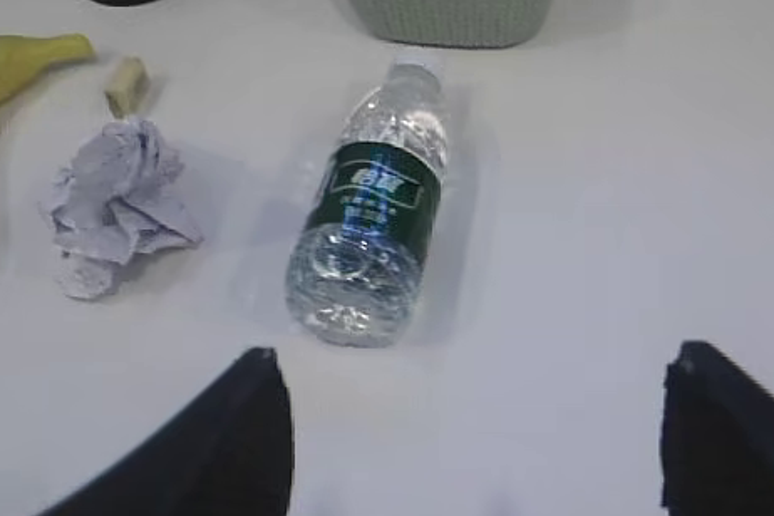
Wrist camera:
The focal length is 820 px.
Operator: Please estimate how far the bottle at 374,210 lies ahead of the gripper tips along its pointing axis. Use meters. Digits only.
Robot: 0.243
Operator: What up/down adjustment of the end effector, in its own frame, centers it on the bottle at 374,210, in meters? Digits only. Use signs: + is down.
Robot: 0.089
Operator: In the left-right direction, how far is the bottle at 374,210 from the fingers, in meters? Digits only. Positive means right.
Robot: -0.041
